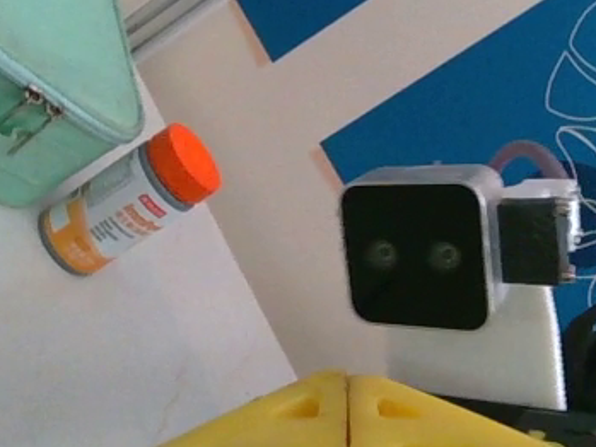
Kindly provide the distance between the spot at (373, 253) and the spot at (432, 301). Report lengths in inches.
0.8 in
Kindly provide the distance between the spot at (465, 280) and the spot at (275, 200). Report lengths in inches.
23.2 in
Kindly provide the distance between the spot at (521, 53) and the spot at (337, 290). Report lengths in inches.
12.5 in
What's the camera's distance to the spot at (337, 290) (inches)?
28.7 in
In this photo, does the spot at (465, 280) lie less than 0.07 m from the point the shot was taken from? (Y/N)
N
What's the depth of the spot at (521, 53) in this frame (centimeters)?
67.7 cm
